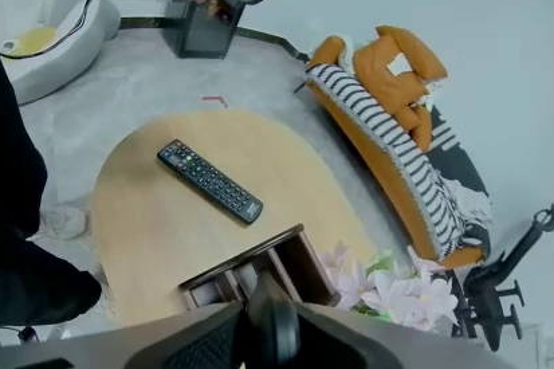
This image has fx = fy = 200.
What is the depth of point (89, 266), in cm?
52.7
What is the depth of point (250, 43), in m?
1.671
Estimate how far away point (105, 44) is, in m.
0.932
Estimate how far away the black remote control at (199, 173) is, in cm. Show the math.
Actual span ~ 18.9 cm
Edge pixels: (165, 148), (256, 216)
Apparent span = sqrt((256 - 165)**2 + (216 - 148)**2) = 114 px
Distance = focal length * actual span / apparent span = 200 * 18.9 / 114 = 33.2 cm
